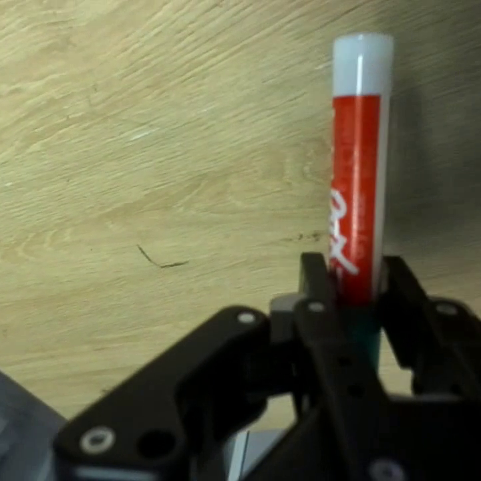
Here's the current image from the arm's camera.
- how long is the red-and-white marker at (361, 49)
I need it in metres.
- close to 0.080m
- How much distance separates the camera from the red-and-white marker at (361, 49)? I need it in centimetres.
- Close to 13.3cm.
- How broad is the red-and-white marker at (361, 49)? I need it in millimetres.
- Approximately 15mm.
